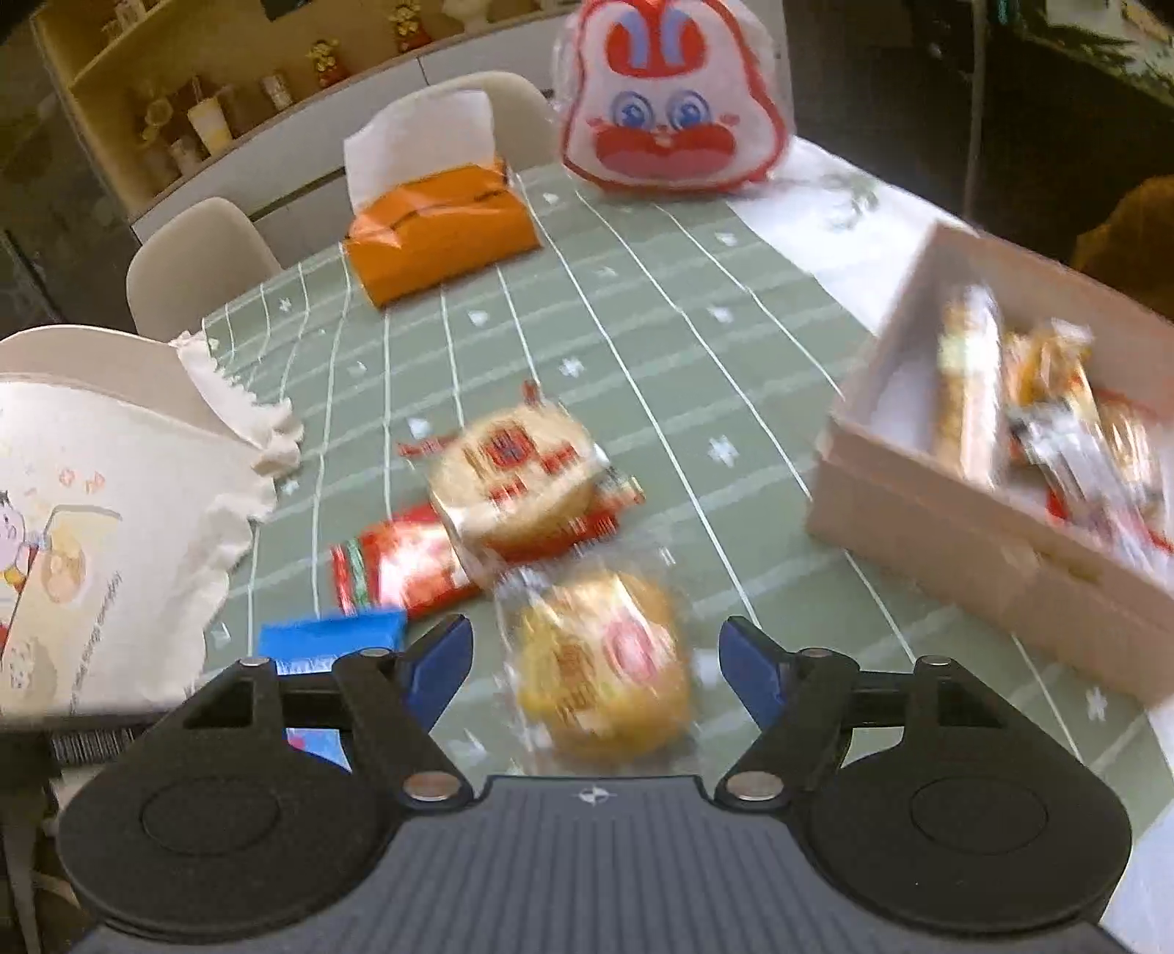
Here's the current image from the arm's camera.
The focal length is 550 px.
**Question:** From the viewpoint of the camera, is the blue packet seen at (331, 639) to the right or left of the round rice cracker pack?
**Answer:** Left

**Question:** Against the yellow wrapped bun, is the orange tissue box seen at (441, 228) nearer to or farther from the camera? Reply closer or farther.
**Answer:** Farther

**Question:** If the yellow wrapped bun seen at (602, 661) had to go to where the round rice cracker pack seen at (514, 470) is, what would the move be in the camera's left/right, up/down and forward/back directions? Use cm.
**Answer:** 3.8 cm left, then 6.6 cm up, then 6.5 cm forward

**Question:** Quick one: is the red packet seen at (400, 562) closer to the lens than the orange tissue box seen at (441, 228), or farther?
**Answer:** Closer

**Question:** For moving the orange tissue box seen at (441, 228) to the pink box seen at (991, 558), state the direction in the image: up or down.
**Answer:** Down

**Question:** In the photo, does the red-and-white rabbit bag seen at (672, 103) lie right or left of the red packet seen at (400, 562)?
**Answer:** Right

